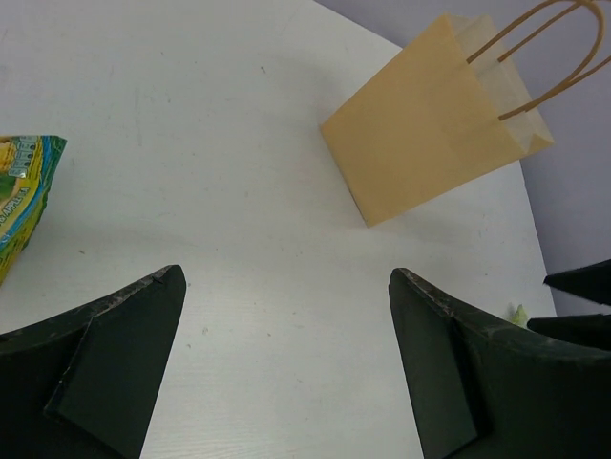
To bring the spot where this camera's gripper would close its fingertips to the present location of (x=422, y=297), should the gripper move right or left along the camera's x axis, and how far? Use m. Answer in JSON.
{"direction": "right", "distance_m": 0.042}

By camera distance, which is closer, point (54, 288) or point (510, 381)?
point (510, 381)

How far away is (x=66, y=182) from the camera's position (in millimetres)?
324

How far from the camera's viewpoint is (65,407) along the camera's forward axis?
0.252 feet

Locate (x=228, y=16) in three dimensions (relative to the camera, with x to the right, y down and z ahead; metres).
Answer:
(-0.089, -0.276, 0.475)

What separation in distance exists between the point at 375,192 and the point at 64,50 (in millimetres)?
359

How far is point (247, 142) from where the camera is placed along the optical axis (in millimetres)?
435

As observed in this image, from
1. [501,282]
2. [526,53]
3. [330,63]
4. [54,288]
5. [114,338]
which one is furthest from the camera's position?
[526,53]

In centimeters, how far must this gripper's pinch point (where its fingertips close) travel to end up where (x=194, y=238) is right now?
24.0

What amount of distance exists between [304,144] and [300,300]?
7.80 inches

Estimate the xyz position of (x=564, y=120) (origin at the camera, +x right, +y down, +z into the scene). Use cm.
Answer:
(55.3, -23.3, 76.9)

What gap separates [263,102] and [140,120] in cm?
15.2

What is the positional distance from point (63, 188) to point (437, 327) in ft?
1.09

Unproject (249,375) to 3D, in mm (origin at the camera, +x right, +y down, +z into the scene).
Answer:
(-46, 136, 358)

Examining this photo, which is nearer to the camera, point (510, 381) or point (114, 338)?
point (510, 381)

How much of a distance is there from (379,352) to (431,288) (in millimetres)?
355

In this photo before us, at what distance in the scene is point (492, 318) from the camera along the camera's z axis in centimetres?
9.2

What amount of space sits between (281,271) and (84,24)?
1.053 ft

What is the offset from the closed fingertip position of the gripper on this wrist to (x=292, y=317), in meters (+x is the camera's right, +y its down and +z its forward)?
(-0.001, 0.073, 0.250)

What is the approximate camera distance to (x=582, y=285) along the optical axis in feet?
1.36

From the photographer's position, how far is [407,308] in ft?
0.41

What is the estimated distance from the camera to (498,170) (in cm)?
71.7

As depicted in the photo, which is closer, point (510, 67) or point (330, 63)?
point (510, 67)

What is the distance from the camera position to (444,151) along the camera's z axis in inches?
14.63

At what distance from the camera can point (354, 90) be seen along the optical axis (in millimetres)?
561

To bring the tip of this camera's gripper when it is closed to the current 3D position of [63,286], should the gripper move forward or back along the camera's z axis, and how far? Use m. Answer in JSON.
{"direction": "forward", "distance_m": 0.151}

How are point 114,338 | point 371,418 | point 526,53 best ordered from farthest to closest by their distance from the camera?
point 526,53, point 371,418, point 114,338
